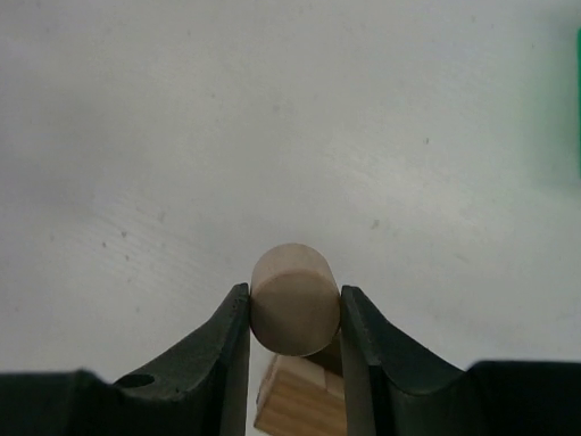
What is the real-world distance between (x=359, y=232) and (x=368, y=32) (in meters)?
0.130

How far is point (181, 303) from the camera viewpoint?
305 millimetres

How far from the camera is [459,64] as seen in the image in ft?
0.945

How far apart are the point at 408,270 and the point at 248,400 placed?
0.228m

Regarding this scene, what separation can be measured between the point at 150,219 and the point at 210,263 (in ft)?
0.164

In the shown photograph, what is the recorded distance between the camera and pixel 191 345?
9.5cm

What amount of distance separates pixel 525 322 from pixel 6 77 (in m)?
0.384

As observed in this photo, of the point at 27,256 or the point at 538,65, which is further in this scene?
the point at 27,256

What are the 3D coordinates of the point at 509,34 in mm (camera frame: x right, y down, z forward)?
(140, -117, 281)

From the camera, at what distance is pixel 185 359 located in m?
0.086

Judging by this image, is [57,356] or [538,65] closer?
[538,65]

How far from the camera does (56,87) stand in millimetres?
298

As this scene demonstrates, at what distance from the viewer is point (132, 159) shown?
0.299 meters

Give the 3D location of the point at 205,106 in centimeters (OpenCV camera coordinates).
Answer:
(-5.6, -7.3, 29.7)

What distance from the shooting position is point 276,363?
251mm

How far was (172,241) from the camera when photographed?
303 mm

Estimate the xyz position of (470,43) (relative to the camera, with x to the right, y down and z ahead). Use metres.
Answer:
(0.115, -0.112, 0.285)

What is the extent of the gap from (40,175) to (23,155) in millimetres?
18

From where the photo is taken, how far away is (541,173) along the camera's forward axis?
29.1 centimetres

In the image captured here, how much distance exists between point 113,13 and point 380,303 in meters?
0.258
